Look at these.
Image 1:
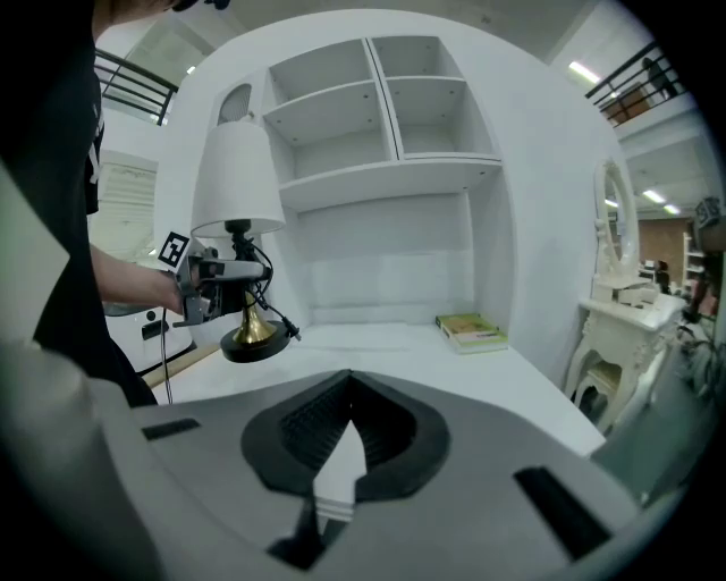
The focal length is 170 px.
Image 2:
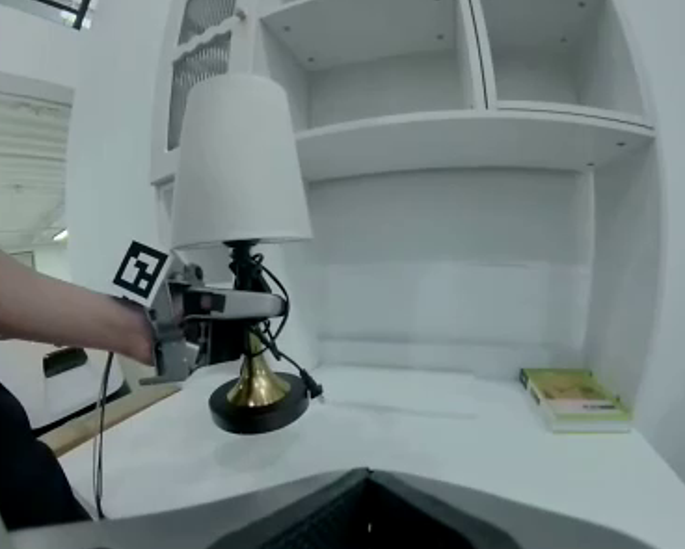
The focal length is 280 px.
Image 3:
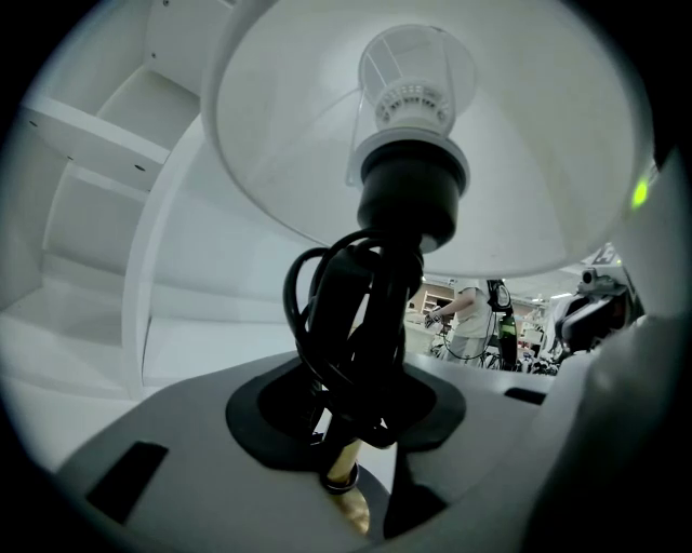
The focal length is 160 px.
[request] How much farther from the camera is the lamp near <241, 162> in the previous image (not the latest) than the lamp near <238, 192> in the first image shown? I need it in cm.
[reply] 8
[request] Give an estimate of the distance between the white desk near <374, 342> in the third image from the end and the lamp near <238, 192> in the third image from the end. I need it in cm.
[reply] 51
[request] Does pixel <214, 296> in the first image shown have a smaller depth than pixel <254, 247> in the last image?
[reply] Yes
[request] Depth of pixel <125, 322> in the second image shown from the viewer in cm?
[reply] 27
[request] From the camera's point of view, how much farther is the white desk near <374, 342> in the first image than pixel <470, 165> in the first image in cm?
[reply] 19
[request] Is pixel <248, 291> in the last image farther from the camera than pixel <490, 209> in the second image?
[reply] No
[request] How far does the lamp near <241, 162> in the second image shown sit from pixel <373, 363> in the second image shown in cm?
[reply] 57
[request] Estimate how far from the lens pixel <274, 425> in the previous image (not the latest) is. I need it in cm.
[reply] 30
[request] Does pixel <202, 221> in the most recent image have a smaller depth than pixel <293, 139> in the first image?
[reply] Yes
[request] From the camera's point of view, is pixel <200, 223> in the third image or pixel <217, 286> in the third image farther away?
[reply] pixel <217, 286> in the third image
